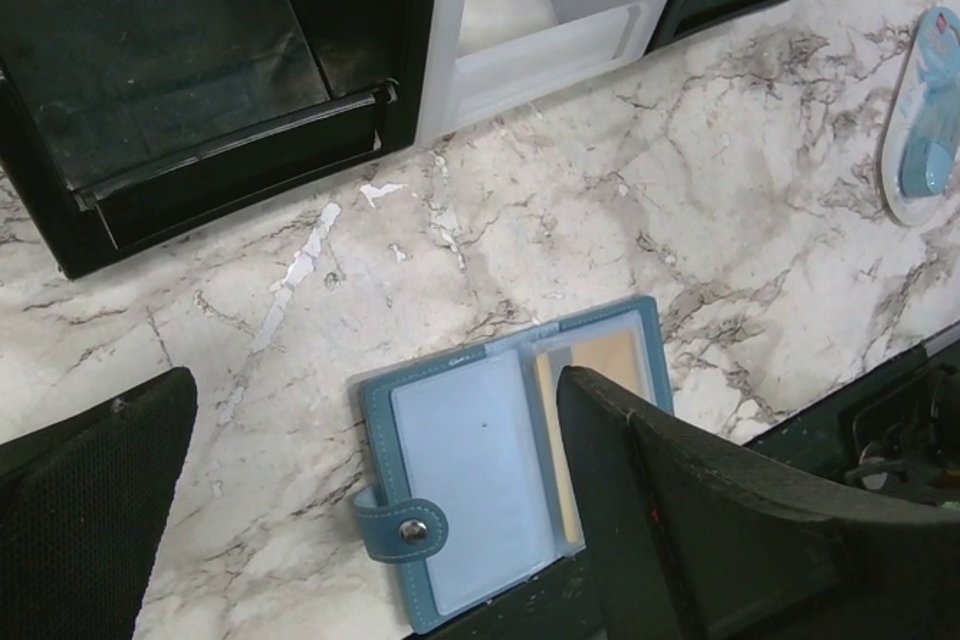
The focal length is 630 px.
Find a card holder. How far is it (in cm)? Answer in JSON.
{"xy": [466, 517], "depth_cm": 25.2}
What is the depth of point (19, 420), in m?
0.192
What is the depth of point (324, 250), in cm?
23.7
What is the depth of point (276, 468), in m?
0.228
